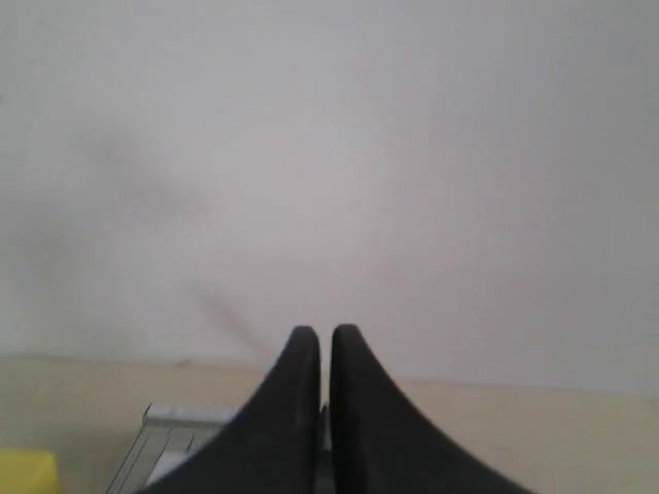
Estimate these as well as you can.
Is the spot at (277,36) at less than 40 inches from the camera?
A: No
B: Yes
B
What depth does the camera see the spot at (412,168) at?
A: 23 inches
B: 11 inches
A
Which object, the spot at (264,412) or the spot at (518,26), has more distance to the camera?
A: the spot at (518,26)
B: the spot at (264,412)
A
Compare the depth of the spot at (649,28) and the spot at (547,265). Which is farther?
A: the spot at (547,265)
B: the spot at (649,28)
A
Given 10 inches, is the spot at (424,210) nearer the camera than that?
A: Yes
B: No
B
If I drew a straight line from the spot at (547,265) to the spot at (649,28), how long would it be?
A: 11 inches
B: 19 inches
A
